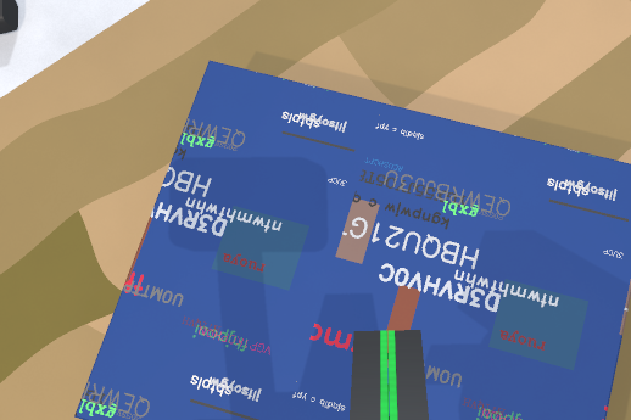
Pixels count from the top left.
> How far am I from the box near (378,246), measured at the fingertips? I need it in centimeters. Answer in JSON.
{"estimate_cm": 8.0}
